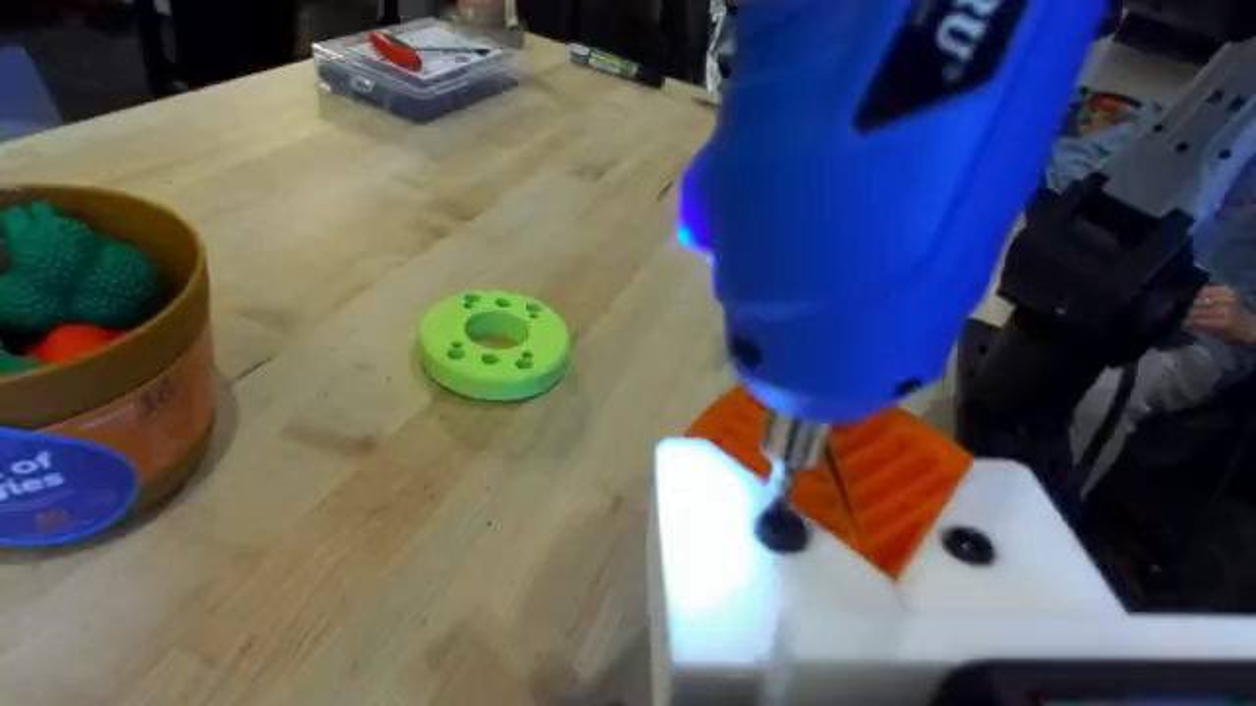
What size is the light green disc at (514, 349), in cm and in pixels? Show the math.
Physical size ≈ 8.7 cm
Edges: (418, 333), (567, 358)
Size in pixels = sqrt((567 - 418)^2 + (358 - 333)^2) = 151 px
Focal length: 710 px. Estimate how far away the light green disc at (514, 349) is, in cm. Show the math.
Depth = focal length * physical size / size in pixels = 710 * 8.7 / 151 = 40.9 cm
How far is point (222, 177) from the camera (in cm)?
54.5
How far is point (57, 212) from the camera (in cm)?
31.7
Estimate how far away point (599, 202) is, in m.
0.63
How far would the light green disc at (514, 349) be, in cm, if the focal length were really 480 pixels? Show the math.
Depth = focal length * physical size / size in pixels = 480 * 8.7 / 151 = 27.7 cm
